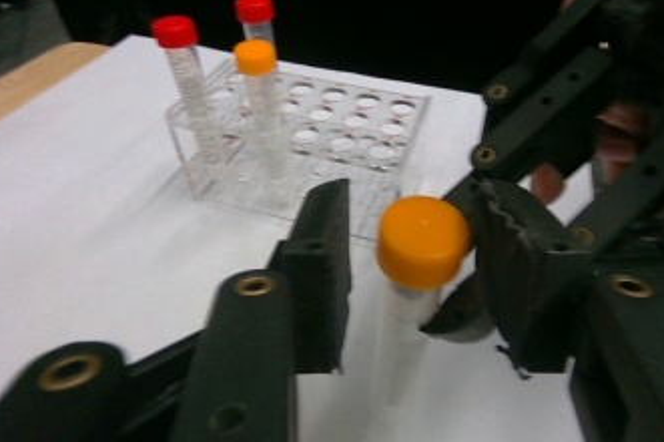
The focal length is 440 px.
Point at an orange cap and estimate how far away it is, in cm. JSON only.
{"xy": [424, 230], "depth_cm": 10.0}
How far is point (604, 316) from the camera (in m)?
0.062
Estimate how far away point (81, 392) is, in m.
0.054
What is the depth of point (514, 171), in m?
0.138
